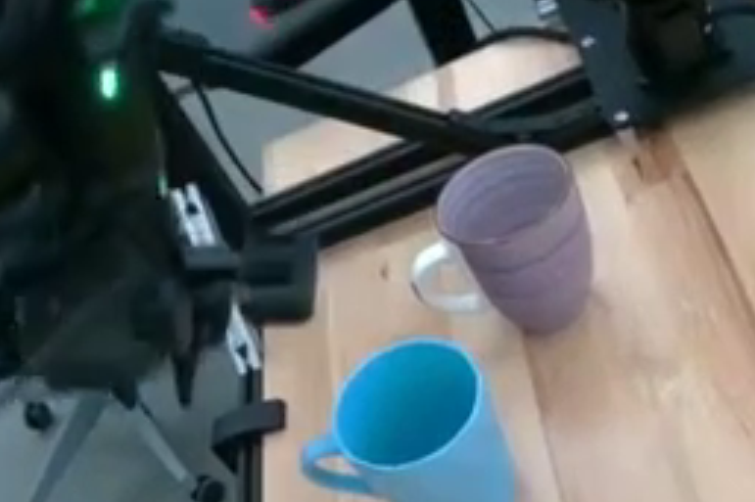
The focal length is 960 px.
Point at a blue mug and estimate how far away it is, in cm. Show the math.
Position in the image: (436, 465)
Endpoints: (340, 393), (513, 474)
Size in pixels = sqrt((513 - 340)^2 + (474 - 393)^2) = 191 px
Physical size: about 10.8 cm
Depth = focal length * physical size / size in pixels = 960 * 10.8 / 191 = 54.3 cm
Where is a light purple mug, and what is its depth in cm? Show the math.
Position in the image: (509, 212)
Endpoints: (494, 309), (534, 149)
Size in pixels = sqrt((534 - 494)^2 + (309 - 149)^2) = 165 px
Physical size: about 10.1 cm
Depth = focal length * physical size / size in pixels = 960 * 10.1 / 165 = 58.8 cm
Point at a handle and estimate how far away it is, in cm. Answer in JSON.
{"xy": [450, 300], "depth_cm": 63.1}
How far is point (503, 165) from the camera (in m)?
0.59
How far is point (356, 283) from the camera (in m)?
0.76
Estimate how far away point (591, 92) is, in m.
0.75
